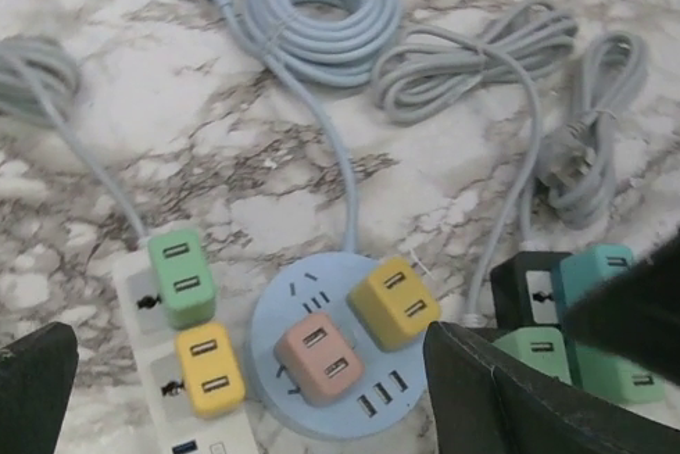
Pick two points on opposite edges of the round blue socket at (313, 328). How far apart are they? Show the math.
Actual size ≈ 10.4 cm
Edges: (280, 273), (376, 431)
Size in pixels = √((376 - 280)² + (431 - 273)²) = 185 px
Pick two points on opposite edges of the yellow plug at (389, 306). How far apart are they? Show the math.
Actual size ≈ 3.9 cm
Edges: (365, 325), (422, 282)
Size in pixels = √((422 - 365)² + (325 - 282)²) = 71 px
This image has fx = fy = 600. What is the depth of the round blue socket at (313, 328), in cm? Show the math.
Distance = focal length × actual size / size in pixels = 600 × 10.4 / 185 = 33.7 cm
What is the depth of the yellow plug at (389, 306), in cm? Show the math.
Distance = focal length × actual size / size in pixels = 600 × 3.9 / 71 = 33.0 cm
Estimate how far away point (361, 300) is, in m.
0.33
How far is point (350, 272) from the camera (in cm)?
35.9
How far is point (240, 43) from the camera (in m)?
0.43
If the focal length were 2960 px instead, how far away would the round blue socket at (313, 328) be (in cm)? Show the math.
Distance = focal length × actual size / size in pixels = 2960 × 10.4 / 185 = 166.4 cm
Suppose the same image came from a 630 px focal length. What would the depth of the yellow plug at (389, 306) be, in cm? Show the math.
Distance = focal length × actual size / size in pixels = 630 × 3.9 / 71 = 34.6 cm
